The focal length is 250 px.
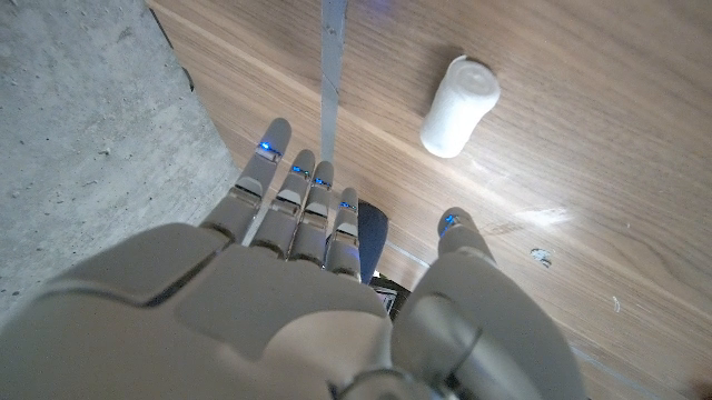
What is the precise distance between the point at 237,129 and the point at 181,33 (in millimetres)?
142

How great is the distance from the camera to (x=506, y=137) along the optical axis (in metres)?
0.182

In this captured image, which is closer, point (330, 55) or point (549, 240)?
point (330, 55)

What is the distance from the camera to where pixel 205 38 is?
261 millimetres

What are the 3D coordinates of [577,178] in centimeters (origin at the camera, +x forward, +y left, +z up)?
(18.0, -16.6, 1.9)

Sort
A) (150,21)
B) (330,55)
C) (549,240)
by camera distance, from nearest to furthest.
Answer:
1. (330,55)
2. (549,240)
3. (150,21)

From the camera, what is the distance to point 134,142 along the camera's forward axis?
0.328 m

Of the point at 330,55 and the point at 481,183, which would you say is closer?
the point at 330,55

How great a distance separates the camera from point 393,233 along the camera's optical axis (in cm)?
42.9

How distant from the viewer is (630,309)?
0.274 m

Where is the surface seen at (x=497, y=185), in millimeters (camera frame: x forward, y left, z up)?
(223, -133, 18)

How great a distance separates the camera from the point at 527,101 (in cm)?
15.6

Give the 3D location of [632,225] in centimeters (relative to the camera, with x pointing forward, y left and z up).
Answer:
(18.9, -21.6, -1.3)

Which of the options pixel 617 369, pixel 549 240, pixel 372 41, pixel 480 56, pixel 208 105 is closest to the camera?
pixel 480 56

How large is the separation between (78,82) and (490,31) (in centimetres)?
36.8

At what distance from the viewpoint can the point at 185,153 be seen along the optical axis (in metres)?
0.417

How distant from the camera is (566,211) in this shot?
209 mm

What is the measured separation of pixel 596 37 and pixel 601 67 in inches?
0.61

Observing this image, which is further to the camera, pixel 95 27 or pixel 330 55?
pixel 95 27

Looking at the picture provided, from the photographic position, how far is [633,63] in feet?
0.393

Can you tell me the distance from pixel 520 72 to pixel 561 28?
0.084 feet

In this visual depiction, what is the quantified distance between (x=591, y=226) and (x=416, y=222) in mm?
182
